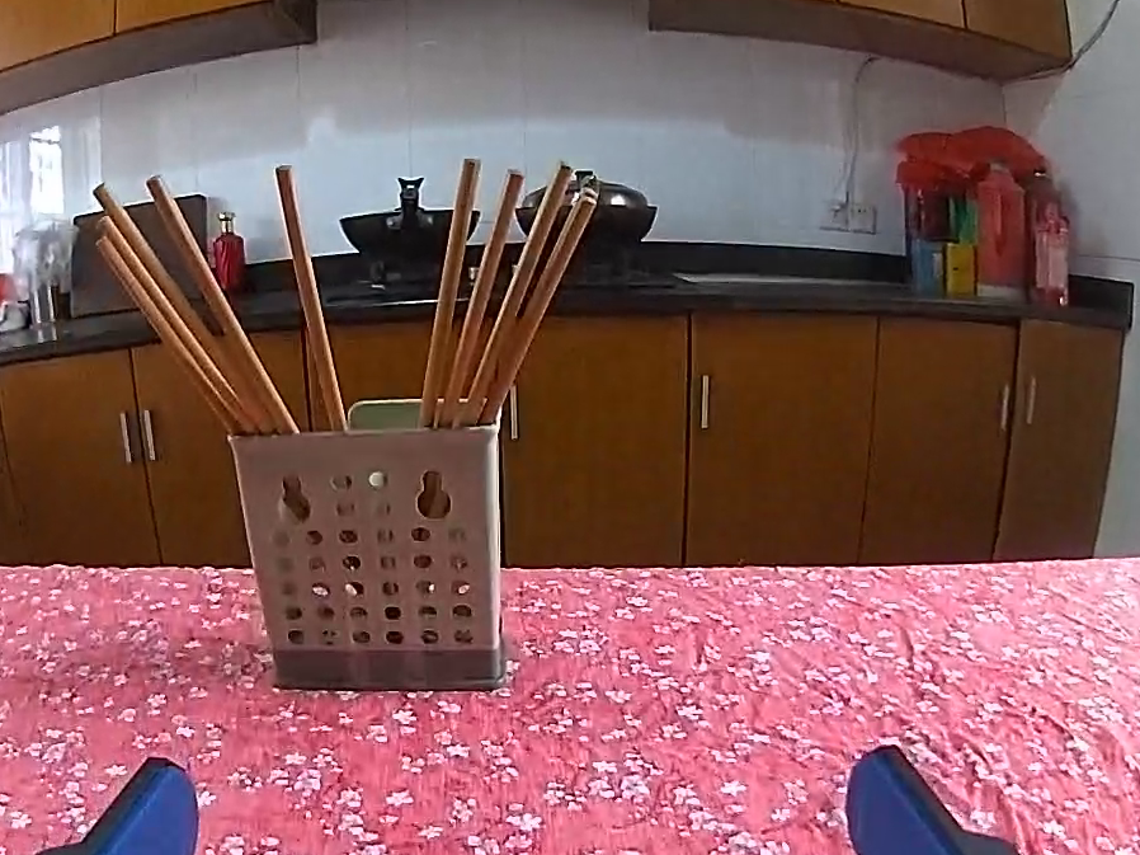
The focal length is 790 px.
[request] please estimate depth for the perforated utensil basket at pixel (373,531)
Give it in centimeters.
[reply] 38.4 cm or so.
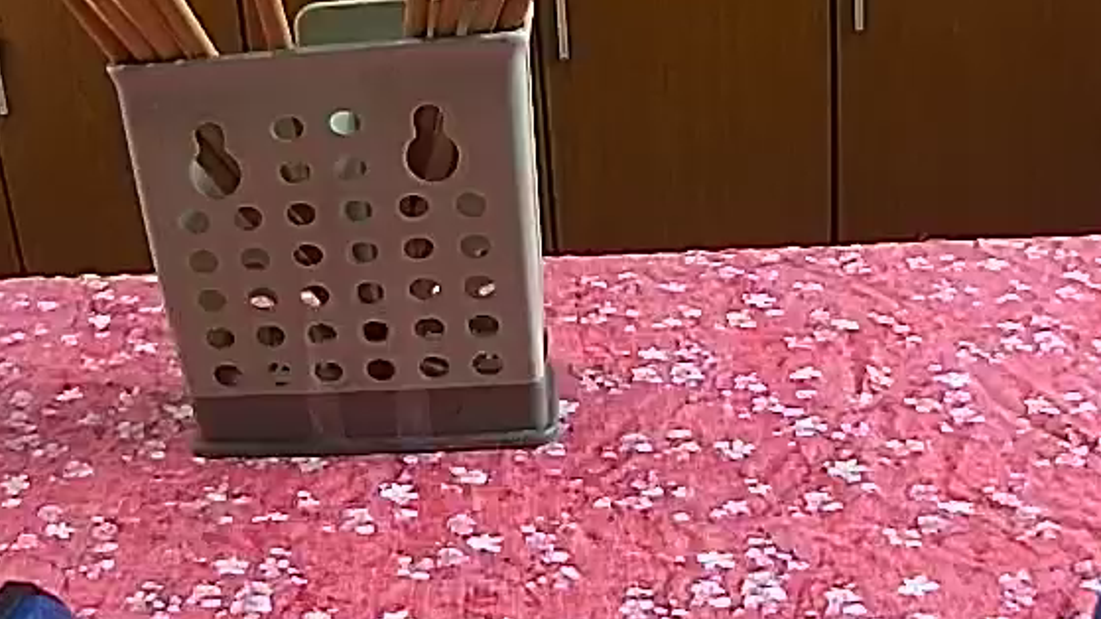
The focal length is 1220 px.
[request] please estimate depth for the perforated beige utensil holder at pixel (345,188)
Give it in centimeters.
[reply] 37.8 cm or so.
